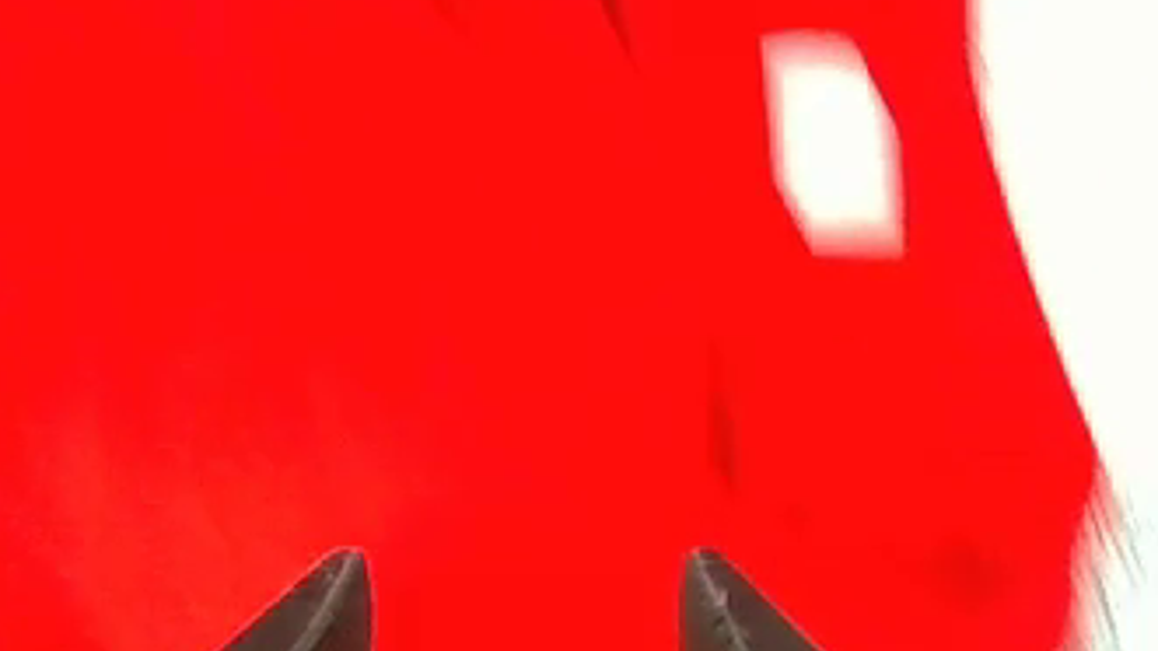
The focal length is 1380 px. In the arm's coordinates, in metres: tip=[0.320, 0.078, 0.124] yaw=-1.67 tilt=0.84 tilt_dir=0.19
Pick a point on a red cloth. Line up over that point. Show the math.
Red cloth: at (92, 96)
Going straight down, the gripper lands at: (703, 472)
Error right in the image ≈ -0.127 m
Error up in the image ≈ 0.072 m
Image right, in the arm's axes = (cos(yaw), sin(yaw)) = (cos(-1.67), sin(-1.67)) = (-0.099, -0.995)
Image up, in the arm's axes = (-sin(yaw), cos(yaw)) = (0.995, -0.099)
Move = error right × image right + error up × image up = -0.127 × (-0.099, -0.995) + 0.072 × (0.995, -0.099) = (0.084, 0.119) m
Target = tip + move = (0.320, 0.078) + (0.084, 0.119) = (0.404, 0.197) m
Distance to move = √(0.084² + 0.119²) = 0.146 m
Already lined up (within 0.02 m)? 0.146 ≥ 0.02, so no
